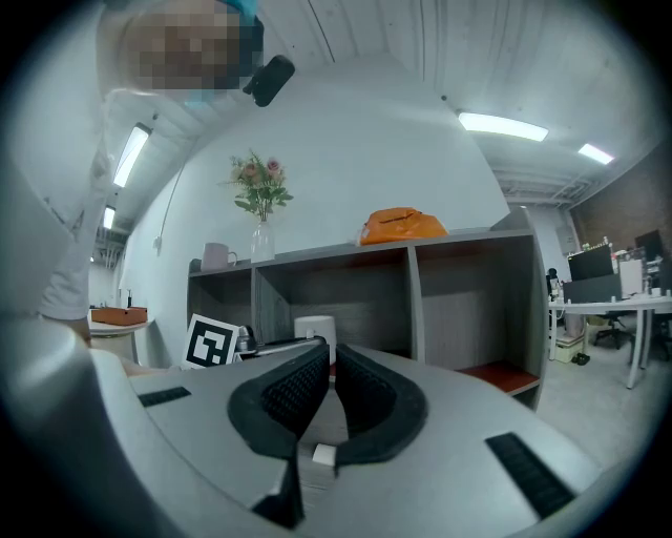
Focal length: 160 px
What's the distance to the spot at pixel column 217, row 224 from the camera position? 626 mm
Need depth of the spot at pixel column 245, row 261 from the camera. 503 mm
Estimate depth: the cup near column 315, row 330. 273 mm
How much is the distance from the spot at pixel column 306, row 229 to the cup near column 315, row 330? 299 mm
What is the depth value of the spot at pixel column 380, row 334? 348 mm
